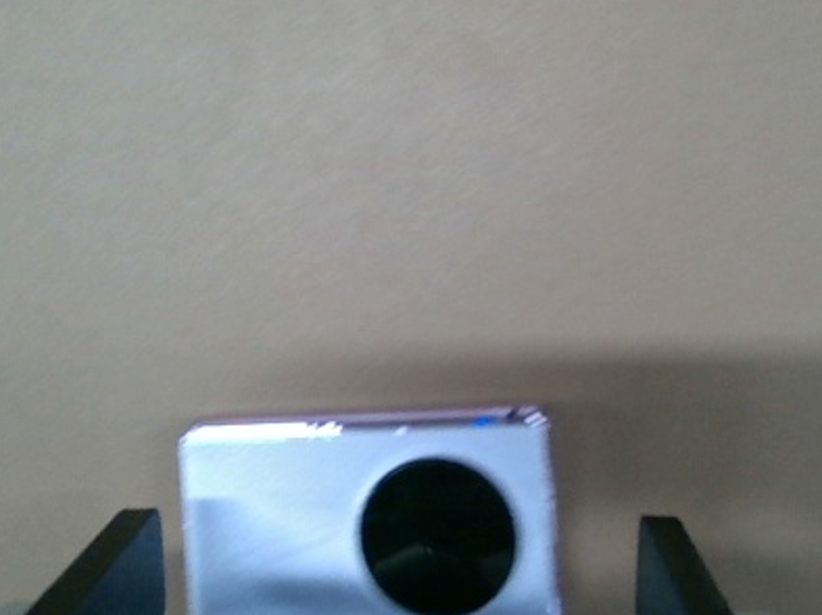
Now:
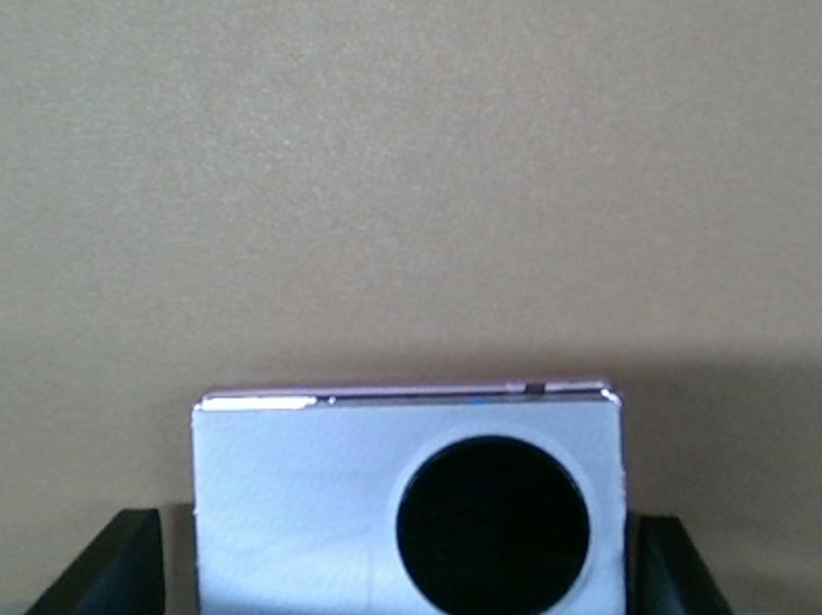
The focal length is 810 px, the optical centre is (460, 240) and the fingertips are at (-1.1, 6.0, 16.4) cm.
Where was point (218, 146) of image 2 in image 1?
[209, 164]
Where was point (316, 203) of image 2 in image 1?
[303, 219]
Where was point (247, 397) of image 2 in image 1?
[229, 425]
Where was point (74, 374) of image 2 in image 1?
[72, 381]
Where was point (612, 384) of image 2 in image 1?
[546, 408]
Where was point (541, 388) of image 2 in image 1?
[480, 416]
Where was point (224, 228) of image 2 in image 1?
[215, 244]
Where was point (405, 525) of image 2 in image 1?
[366, 533]
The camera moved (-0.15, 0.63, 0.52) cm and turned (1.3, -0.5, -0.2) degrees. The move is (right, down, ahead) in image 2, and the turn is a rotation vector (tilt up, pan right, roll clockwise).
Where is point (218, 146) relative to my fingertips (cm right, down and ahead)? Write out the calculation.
Same point in image 1: (209, 164)
Lens distortion: small
With the camera's turn undone = (209, 164) rotated by (-1.3, 0.5, 0.2) degrees = (217, 182)
Parallax in y = 182 - 146 = 36 px
Pixels from centre = 182 - 240 = -58 px
Depth = (focal length · move down - pixels from centre · move ahead) / parallax = (810 · 0.63 - (-58) · 0.52) / 36 = (510.3 - (-30.16)) / 36 = 540.46 / 36 = 15.0 cm
Right of the camera = (x - centre x) · depth / focal length = (218 - 460) · 15.0 / 810 = -4.5 cm
Down from the camera = (y - centre y) · depth / focal length = (146 - 240) · 15.0 / 810 = -1.7 cm
Offset = (right, down, depth) - fingertips = (-4.5, -1.7, 15.0) - (-1.1, 6.0, 16.4) = (-3.4, -7.7, -1.4) cm
Between the fingers? no
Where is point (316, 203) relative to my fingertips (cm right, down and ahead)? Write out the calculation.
Same point in image 1: (303, 219)
Lens distortion: small
With the camera's turn undone = (303, 219) rotated by (-1.3, 0.5, 0.2) degrees = (310, 237)
Parallax in y = 237 - 203 = 34 px
Pixels from centre = 237 - 240 = -3 px
Depth = (focal length · move down - pixels from centre · move ahead) / parallax = (810 · 0.63 - (-3) · 0.52) / 34 = (510.3 - (-1.56)) / 34 = 511.86 / 34 = 15.1 cm
Right of the camera = (x - centre x) · depth / focal length = (316 - 460) · 15.1 / 810 = -2.7 cm
Down from the camera = (y - centre y) · depth / focal length = (203 - 240) · 15.1 / 810 = -0.7 cm
Offset = (right, down, depth) - fingertips = (-2.7, -0.7, 15.1) - (-1.1, 6.0, 16.4) = (-1.6, -6.7, -1.3) cm
Between the fingers? no
